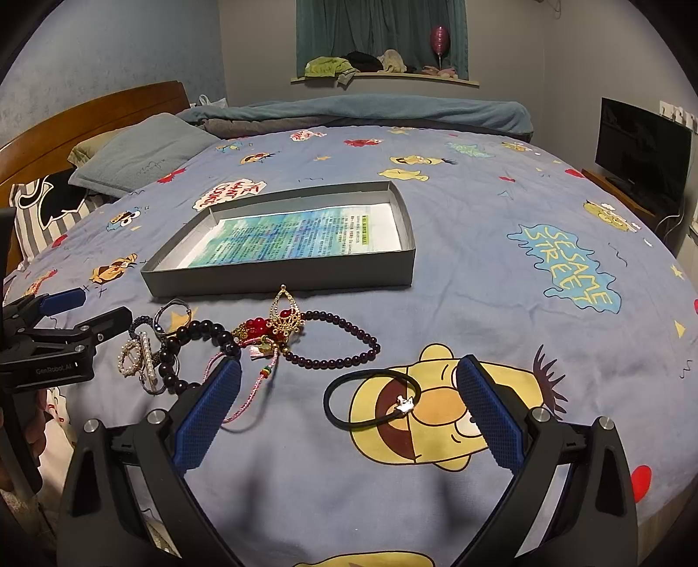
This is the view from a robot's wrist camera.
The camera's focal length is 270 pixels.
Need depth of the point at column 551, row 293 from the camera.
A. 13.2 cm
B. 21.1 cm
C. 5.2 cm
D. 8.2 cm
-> B. 21.1 cm
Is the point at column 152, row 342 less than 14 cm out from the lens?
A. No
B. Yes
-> A. No
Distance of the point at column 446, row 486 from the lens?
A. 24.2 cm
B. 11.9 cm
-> B. 11.9 cm
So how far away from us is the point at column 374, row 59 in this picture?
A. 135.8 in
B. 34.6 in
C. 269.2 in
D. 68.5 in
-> D. 68.5 in
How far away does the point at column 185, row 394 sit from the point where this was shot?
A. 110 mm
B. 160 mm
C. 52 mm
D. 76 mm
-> D. 76 mm
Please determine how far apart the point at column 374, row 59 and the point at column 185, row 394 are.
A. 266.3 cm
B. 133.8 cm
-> A. 266.3 cm
